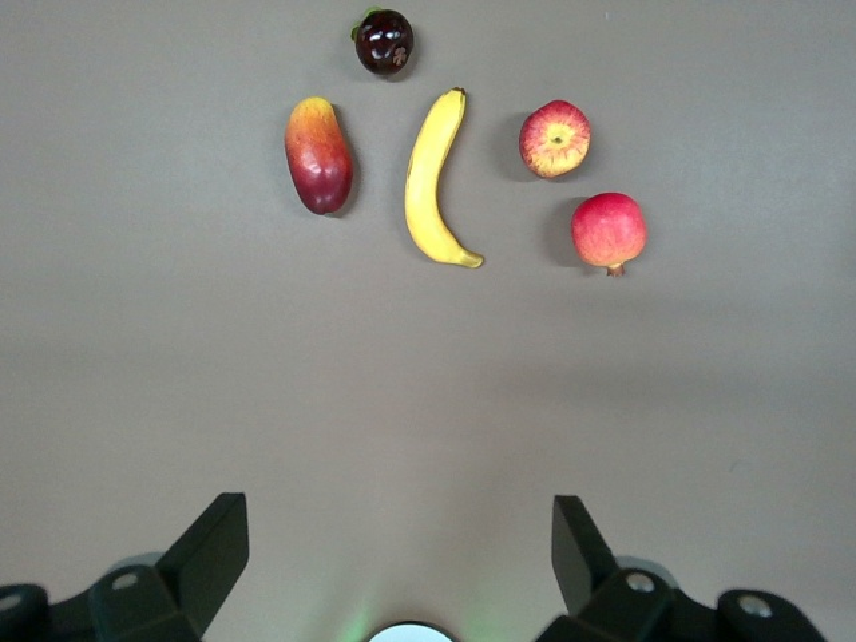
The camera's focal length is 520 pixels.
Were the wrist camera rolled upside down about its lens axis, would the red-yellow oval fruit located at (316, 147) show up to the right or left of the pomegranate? right
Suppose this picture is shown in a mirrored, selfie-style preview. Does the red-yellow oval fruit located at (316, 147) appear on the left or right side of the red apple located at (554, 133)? right
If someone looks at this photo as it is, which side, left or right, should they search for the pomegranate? right
